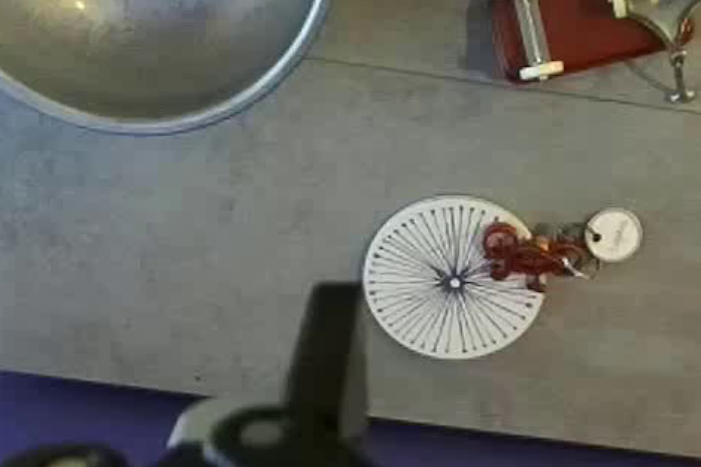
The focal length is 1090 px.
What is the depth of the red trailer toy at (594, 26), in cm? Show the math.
Actual span ~ 9.8 cm
Endpoints: (492, 26), (692, 26)
Span in pixels = 692 - 492 = 200 px
Depth = focal length * actual span / span in pixels = 1090 * 9.8 / 200 = 53.4 cm
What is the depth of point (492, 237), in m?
0.607
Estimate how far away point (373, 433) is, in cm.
67.3
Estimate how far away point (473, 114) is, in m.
0.587
